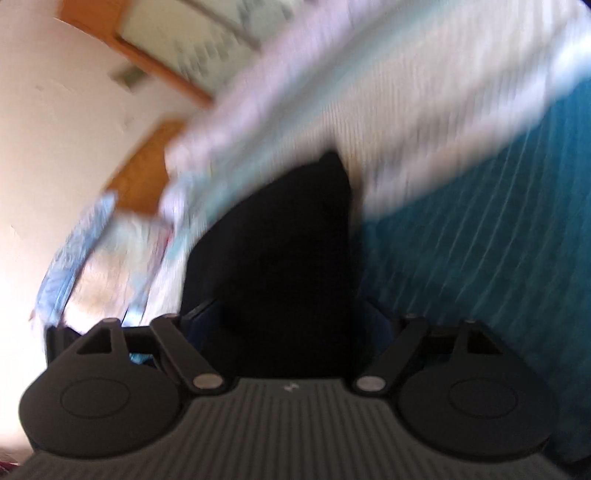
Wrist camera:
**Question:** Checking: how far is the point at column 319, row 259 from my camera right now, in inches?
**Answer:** Around 6.0 in.

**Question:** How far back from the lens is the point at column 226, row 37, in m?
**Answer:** Around 1.820 m.

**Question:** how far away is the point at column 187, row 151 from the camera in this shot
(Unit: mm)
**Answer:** Around 1286 mm.

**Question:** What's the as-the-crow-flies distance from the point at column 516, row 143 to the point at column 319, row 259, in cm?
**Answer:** Around 13.9 cm.

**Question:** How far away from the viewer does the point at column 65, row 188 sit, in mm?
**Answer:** Around 1192 mm.

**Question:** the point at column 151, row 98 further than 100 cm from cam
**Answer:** Yes.

